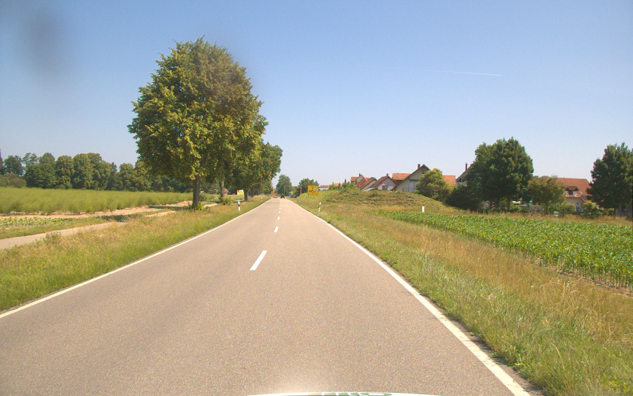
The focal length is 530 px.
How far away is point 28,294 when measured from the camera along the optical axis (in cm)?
805

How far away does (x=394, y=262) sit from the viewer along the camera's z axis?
11862 mm

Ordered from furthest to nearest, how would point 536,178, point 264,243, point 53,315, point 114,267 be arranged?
point 536,178 → point 264,243 → point 114,267 → point 53,315

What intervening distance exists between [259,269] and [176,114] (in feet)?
83.5

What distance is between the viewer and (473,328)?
20.3 feet

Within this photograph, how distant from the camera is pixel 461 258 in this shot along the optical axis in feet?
41.0

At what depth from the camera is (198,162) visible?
35327 millimetres

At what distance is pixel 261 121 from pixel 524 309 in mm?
33493

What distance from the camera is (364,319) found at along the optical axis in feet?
21.9

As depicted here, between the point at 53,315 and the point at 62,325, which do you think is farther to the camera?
the point at 53,315

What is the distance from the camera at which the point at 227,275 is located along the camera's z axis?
10469 millimetres

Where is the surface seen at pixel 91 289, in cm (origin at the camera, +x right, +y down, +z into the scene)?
(-391, 153, 905)

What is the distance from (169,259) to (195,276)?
3107 millimetres

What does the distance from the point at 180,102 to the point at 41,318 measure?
3139 centimetres

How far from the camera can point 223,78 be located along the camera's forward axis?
3825cm

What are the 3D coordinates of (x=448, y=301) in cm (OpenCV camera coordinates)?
(176, 141, 740)

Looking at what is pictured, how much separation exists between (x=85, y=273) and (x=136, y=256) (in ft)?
9.51

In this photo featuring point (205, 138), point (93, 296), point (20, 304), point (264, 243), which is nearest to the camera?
point (20, 304)

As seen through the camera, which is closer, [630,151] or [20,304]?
[20,304]

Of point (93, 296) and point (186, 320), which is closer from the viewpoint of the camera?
point (186, 320)

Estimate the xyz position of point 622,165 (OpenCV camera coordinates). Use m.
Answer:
(40.36, -3.72, 71.42)

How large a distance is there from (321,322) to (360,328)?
524 mm

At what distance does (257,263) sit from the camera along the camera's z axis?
40.6 ft
